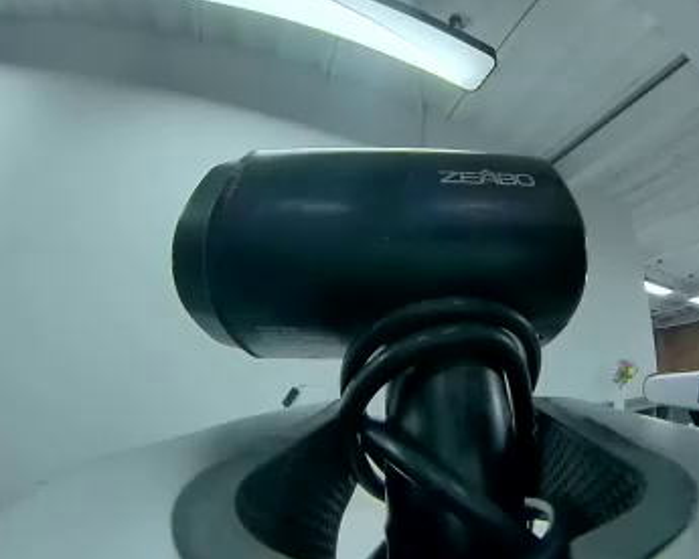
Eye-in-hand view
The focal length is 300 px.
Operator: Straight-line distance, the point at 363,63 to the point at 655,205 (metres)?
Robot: approx. 2.647 metres
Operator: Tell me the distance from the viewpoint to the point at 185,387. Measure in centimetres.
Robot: approx. 96.5 centimetres
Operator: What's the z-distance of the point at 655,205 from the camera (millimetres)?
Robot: approx. 1748 millimetres
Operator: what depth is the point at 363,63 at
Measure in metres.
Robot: approx. 1.382 metres
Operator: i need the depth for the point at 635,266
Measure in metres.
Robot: approx. 1.770 metres
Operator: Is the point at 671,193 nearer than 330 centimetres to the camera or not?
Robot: yes
